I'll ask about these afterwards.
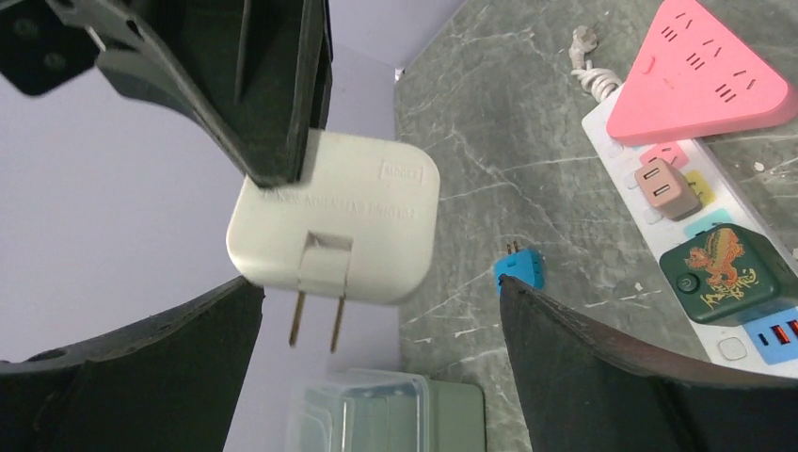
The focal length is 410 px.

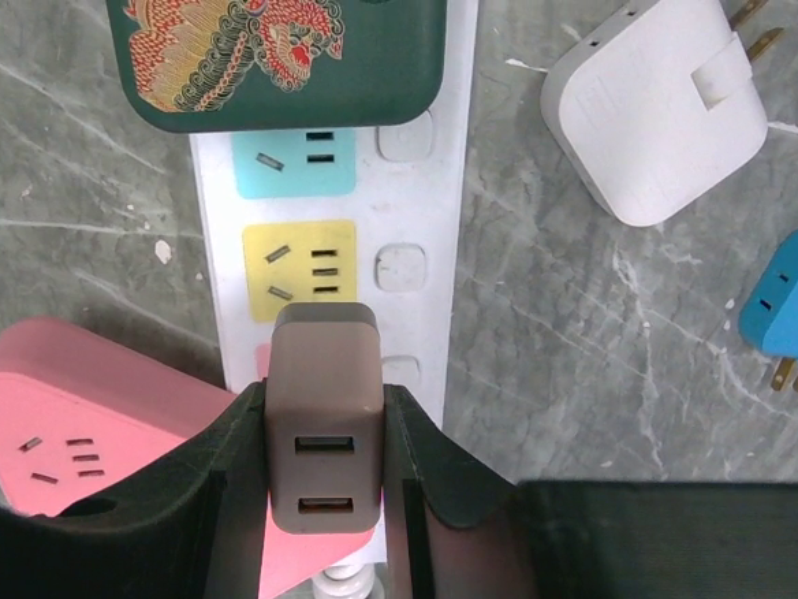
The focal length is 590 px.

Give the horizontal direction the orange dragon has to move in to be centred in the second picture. right
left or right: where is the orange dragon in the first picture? right
